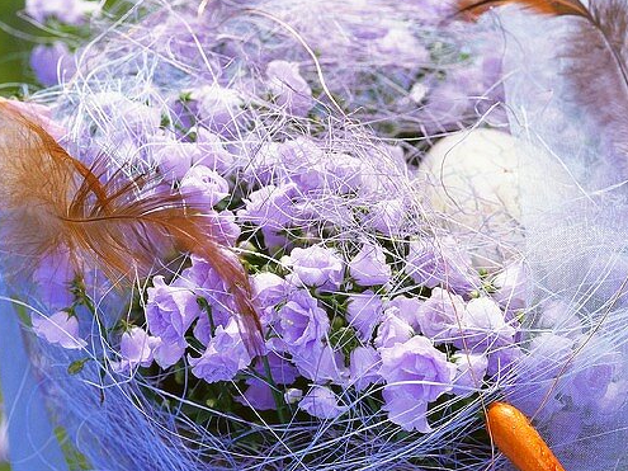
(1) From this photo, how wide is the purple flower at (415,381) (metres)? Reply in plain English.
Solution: Width-wise, the purple flower at (415,381) comes in at 0.021 m.
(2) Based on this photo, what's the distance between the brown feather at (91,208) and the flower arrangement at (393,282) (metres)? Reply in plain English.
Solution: The distance of the brown feather at (91,208) from the flower arrangement at (393,282) is about 0.073 m.
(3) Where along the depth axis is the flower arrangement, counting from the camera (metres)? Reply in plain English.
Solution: The flower arrangement sits 0.586 m from the camera.
